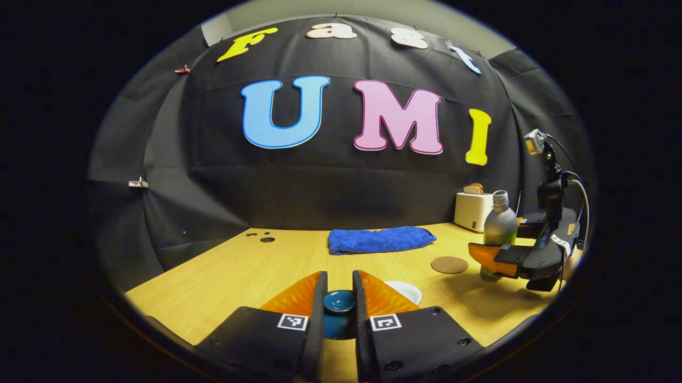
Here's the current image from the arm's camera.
Which is the more distant of the spot at (347, 311) and the spot at (406, 202)?
=> the spot at (406, 202)
Given the spot at (264, 136) and the spot at (478, 171), return the one farther from the camera.
=> the spot at (478, 171)
Less than 20 cm from the camera: is that where the spot at (272, 156) is?
=> no
Find the depth of the spot at (216, 196). [cm]
=> about 55.5 cm
What's the distance to the spot at (472, 203) from the camera position, in cm?
=> about 52.0 cm
what is distance between the spot at (272, 156) and the spot at (406, 202)
[cm]
=> about 53.5 cm
How far is it from the spot at (264, 136) over to the spot at (347, 311), in cm?
=> about 59.2 cm
